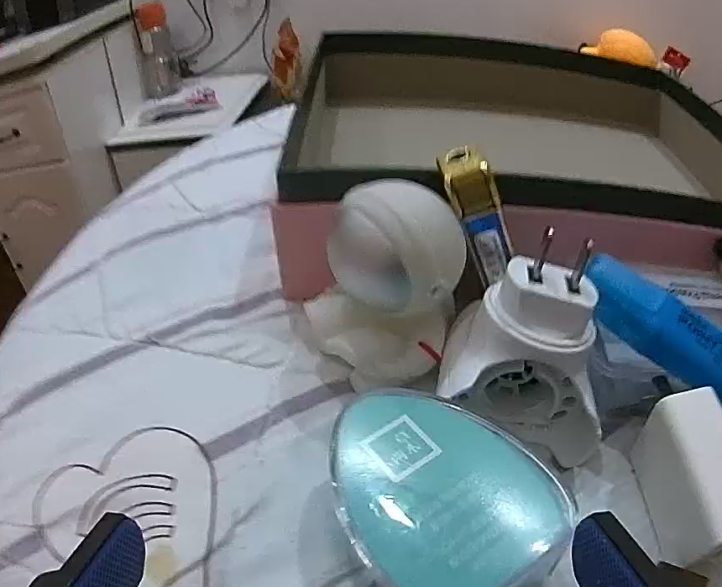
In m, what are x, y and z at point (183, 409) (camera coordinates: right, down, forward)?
(-0.062, 0.039, 0.169)

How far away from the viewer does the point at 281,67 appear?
1.14m

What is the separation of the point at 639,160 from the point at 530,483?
11.87 inches

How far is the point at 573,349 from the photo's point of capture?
0.466ft

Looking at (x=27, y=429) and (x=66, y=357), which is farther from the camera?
(x=66, y=357)

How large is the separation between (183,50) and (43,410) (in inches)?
53.40

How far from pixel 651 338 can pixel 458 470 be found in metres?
0.08

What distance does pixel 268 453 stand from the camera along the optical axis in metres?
0.16

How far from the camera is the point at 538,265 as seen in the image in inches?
6.04

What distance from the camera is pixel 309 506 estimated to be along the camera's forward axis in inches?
5.64

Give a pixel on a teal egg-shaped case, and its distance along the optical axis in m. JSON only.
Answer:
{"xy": [445, 503], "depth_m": 0.115}

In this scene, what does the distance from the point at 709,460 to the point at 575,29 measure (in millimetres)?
1353

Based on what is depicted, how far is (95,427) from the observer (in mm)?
161

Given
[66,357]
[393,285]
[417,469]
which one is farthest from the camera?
[66,357]

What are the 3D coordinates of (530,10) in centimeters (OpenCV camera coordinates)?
(42.6, -73.9, 113.7)

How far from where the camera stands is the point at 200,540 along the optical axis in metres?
0.13

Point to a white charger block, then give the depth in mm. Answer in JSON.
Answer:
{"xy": [698, 479], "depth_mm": 117}

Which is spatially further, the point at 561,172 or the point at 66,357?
the point at 561,172

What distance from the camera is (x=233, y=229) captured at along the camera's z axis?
0.25 meters

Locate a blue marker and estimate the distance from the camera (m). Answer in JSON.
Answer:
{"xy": [693, 343], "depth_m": 0.142}
